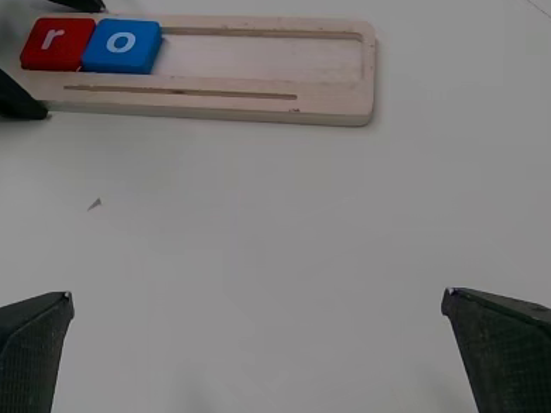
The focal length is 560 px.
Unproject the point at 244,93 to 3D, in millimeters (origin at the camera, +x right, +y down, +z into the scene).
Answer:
(-16, -54, 274)

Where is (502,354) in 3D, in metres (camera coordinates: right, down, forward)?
(0.035, 0.023, 0.088)

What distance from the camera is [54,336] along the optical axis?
8.7cm

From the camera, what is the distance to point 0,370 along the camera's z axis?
0.064m

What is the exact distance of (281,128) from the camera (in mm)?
272

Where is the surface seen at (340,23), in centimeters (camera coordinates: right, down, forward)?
(3.2, -9.4, 30.3)

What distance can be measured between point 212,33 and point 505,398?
0.260m

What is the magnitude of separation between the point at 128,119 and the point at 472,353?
8.51 inches

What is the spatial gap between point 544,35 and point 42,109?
260 millimetres

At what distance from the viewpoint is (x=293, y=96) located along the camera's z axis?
0.895 ft

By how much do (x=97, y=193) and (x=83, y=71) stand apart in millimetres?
75

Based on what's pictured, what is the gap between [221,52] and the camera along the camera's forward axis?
29.9 centimetres

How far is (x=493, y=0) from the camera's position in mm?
332

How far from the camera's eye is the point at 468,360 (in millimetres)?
100

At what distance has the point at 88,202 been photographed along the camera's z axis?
242 millimetres

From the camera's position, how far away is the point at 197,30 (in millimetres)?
304

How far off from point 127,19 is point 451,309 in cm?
24.5
